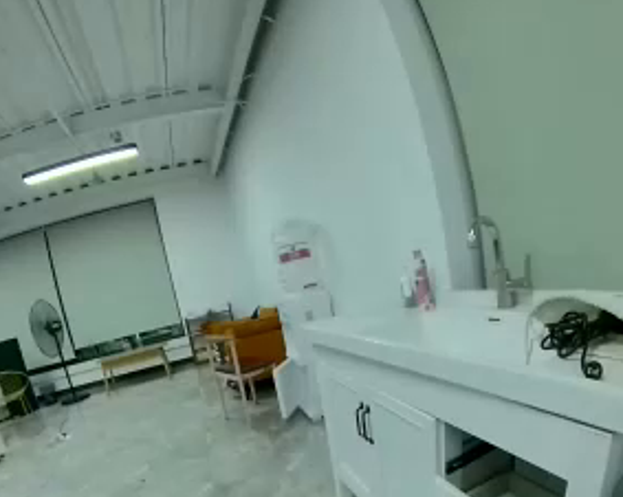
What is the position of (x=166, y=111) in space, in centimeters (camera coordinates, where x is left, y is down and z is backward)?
(131.5, -135.4, -298.5)

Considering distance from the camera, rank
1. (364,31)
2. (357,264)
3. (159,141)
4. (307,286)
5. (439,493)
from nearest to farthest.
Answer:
(439,493), (364,31), (357,264), (307,286), (159,141)

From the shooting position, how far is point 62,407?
296.4 centimetres

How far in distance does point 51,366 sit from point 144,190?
109.96 inches

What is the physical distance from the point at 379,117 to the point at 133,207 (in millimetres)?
3927

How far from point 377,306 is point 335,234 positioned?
0.509m

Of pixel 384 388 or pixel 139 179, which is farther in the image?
pixel 139 179

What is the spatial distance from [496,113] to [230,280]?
12.622ft

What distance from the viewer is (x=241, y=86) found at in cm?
310.6

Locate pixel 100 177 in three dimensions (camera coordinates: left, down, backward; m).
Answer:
(2.762, -1.085, -4.016)

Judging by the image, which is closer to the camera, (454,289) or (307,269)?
(454,289)

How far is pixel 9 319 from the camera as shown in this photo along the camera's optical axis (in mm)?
3456

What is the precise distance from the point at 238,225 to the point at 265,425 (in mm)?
2761

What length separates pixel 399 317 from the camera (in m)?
1.076

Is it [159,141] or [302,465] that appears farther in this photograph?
[159,141]

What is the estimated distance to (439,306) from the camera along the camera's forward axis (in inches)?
45.02

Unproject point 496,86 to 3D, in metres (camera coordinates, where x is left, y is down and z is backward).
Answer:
(-0.607, -0.551, -1.052)

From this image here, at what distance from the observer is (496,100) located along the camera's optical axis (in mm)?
1063

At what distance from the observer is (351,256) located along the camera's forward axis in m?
1.788

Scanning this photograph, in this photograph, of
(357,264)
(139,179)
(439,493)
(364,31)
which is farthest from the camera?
(139,179)

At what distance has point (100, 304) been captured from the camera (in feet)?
12.865

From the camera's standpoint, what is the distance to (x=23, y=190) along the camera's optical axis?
3434mm

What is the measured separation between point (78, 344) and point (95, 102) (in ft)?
10.201
